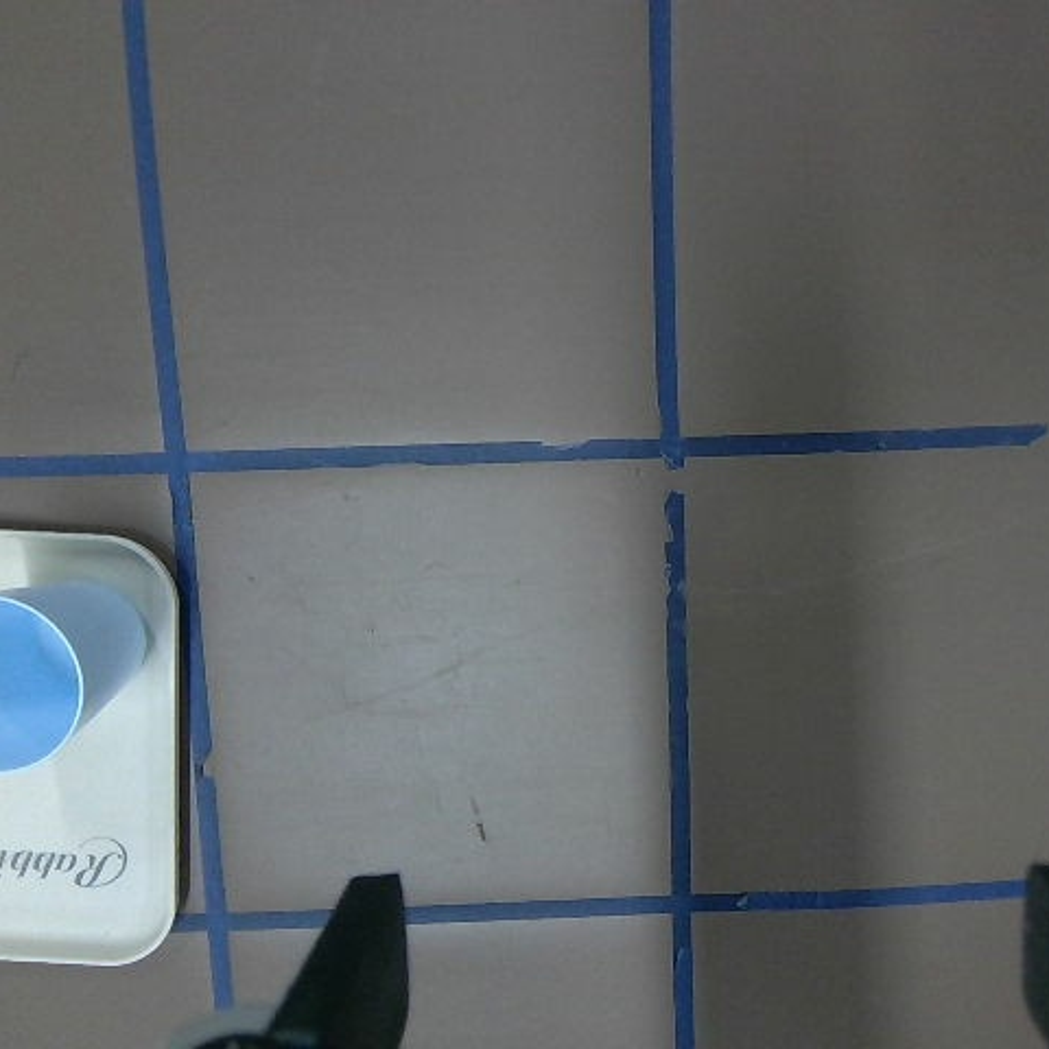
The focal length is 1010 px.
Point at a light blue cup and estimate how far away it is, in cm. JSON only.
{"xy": [25, 665], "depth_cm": 48.8}
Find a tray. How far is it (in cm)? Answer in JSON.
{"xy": [49, 857], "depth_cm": 51.9}
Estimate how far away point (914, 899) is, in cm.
53.7
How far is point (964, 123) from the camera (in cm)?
48.0
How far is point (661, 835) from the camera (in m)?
0.528
